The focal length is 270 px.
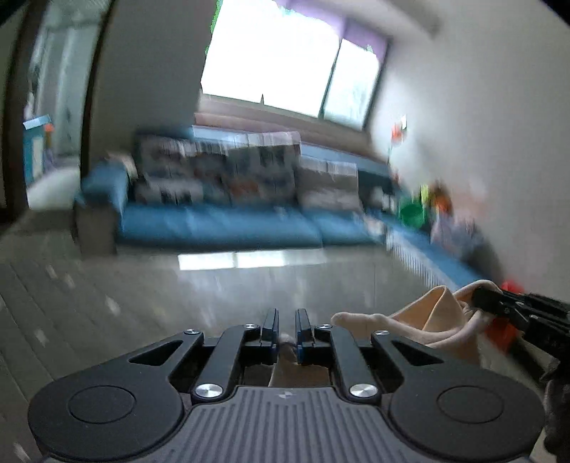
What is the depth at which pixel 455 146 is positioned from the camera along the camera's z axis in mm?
1846

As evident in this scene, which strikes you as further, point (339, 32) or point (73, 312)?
point (339, 32)

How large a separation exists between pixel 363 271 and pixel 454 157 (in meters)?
1.984

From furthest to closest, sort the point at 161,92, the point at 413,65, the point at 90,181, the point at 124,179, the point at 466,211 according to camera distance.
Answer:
1. the point at 413,65
2. the point at 466,211
3. the point at 161,92
4. the point at 124,179
5. the point at 90,181

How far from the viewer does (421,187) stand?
2.223 metres

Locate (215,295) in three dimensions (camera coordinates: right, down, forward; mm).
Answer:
(-122, 77, 439)

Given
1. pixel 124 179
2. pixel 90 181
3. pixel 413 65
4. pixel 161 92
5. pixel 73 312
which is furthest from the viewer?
pixel 413 65

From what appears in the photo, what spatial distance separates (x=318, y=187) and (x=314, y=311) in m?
1.602

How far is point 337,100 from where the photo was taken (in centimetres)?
259.2

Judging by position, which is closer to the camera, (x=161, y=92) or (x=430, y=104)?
(x=161, y=92)

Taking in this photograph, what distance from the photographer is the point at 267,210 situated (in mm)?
1656

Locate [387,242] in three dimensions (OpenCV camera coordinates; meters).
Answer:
(0.677, -0.054, 1.684)

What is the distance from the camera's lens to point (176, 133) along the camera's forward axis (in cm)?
153.8

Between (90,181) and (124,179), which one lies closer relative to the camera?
(90,181)

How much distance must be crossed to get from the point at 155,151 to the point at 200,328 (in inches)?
56.02

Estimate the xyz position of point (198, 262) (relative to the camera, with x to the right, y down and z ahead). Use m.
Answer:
(-0.175, 0.023, 0.506)

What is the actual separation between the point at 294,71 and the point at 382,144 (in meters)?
1.250

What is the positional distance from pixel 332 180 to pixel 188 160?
1.081m

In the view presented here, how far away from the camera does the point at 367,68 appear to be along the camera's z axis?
2.458m

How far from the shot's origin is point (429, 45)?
1.826 m

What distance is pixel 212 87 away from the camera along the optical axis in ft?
6.836

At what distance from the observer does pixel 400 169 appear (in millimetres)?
2460

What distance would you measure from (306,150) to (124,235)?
1.502 metres
